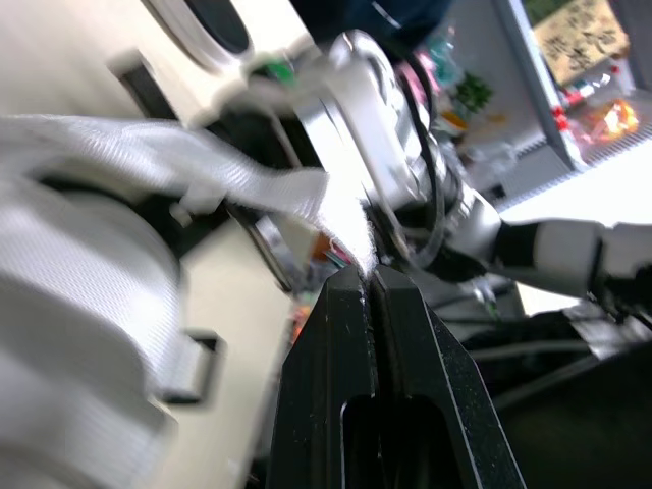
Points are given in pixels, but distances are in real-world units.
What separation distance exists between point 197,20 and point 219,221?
0.217m

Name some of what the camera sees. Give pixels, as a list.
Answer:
- white strap (256, 182)

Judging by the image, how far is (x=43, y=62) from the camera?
0.203m

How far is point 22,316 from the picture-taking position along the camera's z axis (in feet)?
0.283

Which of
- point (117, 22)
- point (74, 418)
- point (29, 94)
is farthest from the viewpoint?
point (117, 22)

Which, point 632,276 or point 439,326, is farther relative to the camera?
point 632,276

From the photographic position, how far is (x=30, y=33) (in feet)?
0.665

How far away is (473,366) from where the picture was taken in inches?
2.53

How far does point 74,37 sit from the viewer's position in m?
0.227

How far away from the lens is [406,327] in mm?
67

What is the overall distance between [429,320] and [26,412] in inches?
3.73

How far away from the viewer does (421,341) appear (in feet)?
0.213

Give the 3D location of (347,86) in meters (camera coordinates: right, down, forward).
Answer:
(0.007, -0.051, 0.129)

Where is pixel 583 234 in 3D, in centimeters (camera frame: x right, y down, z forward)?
(20.5, -0.7, 31.5)

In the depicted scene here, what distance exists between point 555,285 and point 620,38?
4.298ft

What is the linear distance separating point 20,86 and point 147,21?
0.136 m

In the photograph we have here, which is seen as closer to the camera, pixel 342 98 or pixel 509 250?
pixel 342 98

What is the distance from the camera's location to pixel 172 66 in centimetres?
29.6
